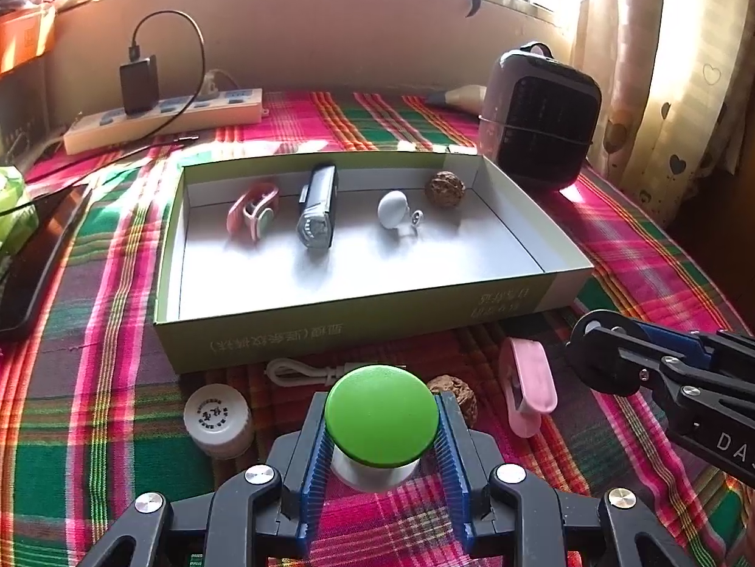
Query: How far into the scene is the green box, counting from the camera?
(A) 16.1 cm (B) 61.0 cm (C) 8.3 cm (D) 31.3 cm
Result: A
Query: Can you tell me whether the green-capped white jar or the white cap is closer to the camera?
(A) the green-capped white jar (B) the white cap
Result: A
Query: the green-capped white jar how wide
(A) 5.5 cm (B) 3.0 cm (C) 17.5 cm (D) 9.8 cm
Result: B
